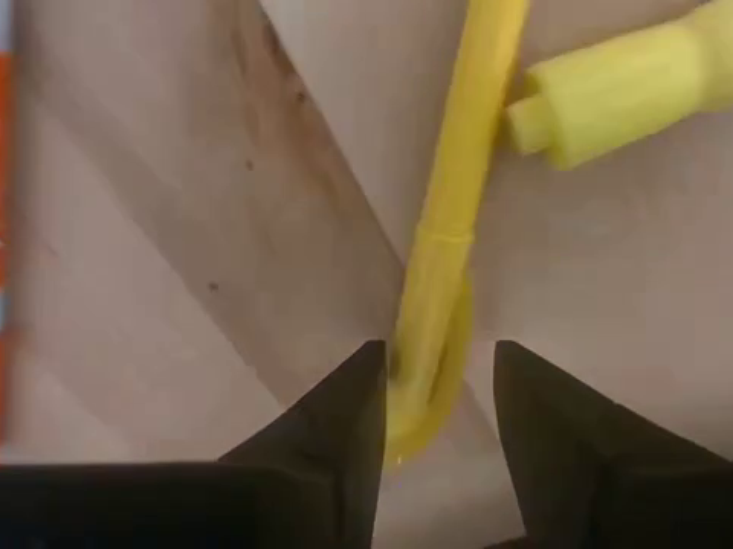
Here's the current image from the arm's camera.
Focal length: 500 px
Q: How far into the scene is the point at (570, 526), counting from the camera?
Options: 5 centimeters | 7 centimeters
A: 7 centimeters
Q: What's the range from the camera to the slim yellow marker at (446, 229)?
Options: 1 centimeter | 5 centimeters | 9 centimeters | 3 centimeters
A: 9 centimeters
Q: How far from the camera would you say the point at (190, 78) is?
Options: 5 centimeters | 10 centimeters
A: 10 centimeters
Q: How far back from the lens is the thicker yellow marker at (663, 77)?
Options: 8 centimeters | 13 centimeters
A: 8 centimeters
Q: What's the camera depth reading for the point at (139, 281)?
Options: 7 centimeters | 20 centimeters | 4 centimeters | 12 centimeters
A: 12 centimeters
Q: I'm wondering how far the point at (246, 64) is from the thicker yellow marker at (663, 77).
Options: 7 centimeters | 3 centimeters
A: 7 centimeters
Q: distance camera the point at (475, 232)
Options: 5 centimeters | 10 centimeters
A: 10 centimeters
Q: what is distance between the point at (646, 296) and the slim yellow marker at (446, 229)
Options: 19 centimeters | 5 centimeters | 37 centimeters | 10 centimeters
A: 5 centimeters
